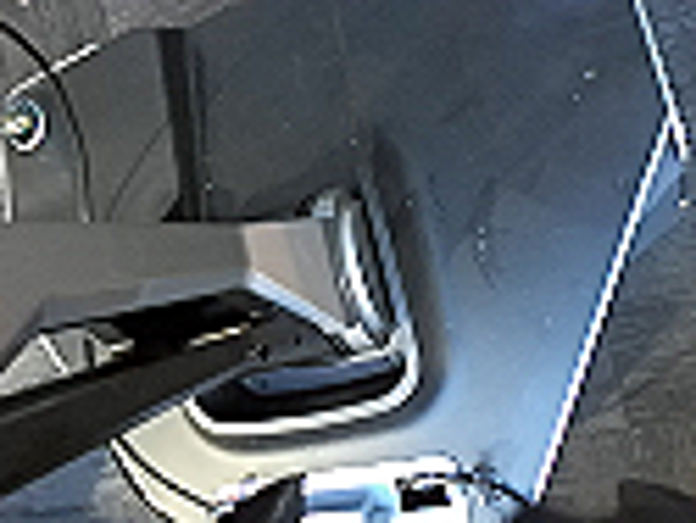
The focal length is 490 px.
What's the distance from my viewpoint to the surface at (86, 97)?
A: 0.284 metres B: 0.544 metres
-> B
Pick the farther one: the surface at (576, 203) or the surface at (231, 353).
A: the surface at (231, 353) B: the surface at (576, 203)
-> B
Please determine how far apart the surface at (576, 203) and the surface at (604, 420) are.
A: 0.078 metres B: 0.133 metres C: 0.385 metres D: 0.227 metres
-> C
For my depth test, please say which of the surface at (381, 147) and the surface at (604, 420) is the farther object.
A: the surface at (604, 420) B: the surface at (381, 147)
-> A
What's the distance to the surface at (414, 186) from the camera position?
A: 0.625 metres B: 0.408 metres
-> B
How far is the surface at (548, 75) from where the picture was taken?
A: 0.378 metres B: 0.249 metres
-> A
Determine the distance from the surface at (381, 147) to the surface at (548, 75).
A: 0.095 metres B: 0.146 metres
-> B
